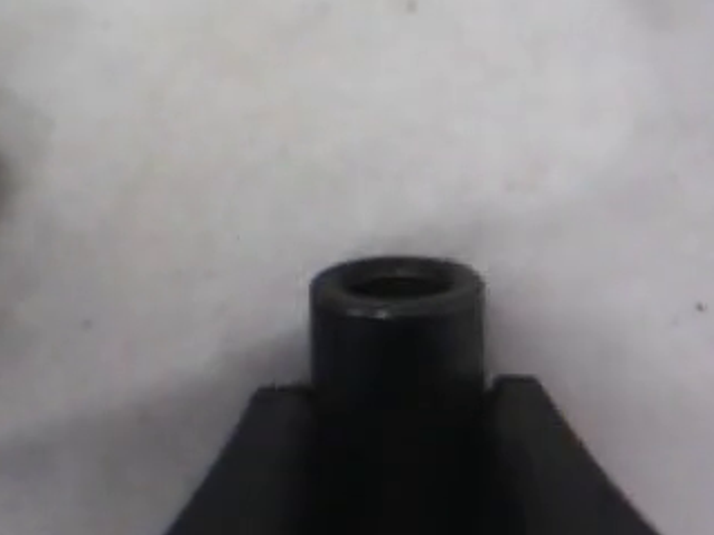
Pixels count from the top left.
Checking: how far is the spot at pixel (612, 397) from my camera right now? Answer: 12.6 centimetres
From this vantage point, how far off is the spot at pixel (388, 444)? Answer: 10.8 centimetres
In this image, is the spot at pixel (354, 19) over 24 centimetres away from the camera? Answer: nope
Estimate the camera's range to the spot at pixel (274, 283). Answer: 11.9 centimetres
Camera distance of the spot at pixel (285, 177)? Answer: 11.6 centimetres
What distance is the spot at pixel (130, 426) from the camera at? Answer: 12.2 centimetres
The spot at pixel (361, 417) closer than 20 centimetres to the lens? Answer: yep
